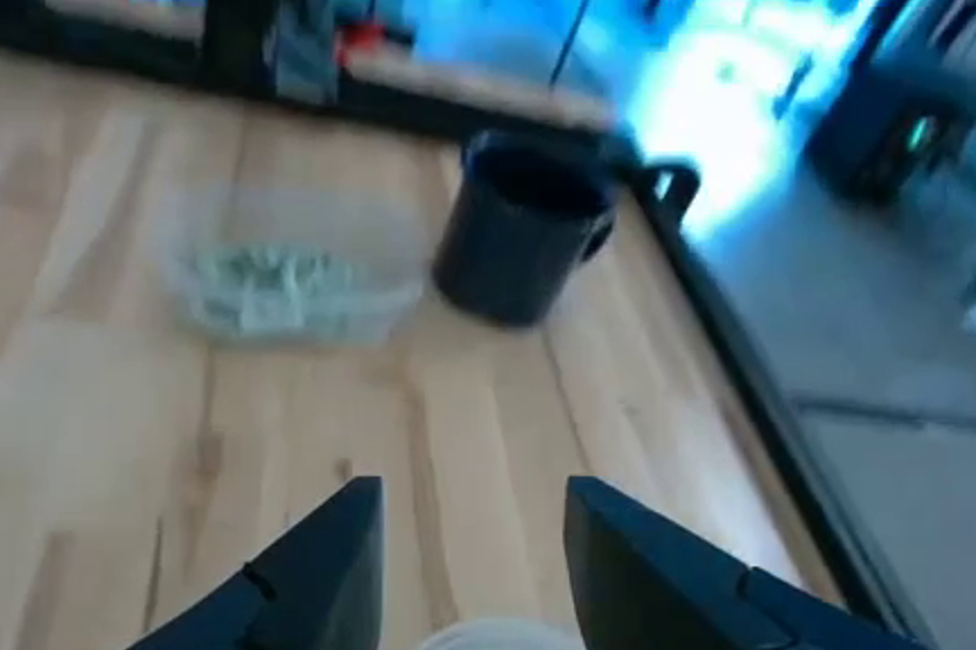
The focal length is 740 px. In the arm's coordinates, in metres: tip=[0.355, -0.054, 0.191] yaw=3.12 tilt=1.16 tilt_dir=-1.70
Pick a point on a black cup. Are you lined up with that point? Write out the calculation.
Black cup: at (486, 249)
Where the gripper would land if it went straight down: below the image
Error right in the image: about 0.066 m
Error up in the image: about 0.311 m
Image right, in the arm's axes = (cos(yaw), sin(yaw)) = (cos(3.12), sin(3.12)) = (-1.000, 0.022)
Image up, in the arm's axes = (-sin(yaw), cos(yaw)) = (-0.022, -1.000)
Move = error right * image right + error up * image up = 0.066 * (-1.000, 0.022) + 0.311 * (-0.022, -1.000) = (-0.073, -0.310) m
Goal = tip + move = (0.355, -0.054) + (-0.073, -0.310) = (0.282, -0.364) m
Length of the move = sqrt((-0.073)^2 + (-0.310)^2) = 0.318 m
Lined up (within 0.02 m)? 0.318 >= 0.02, so no
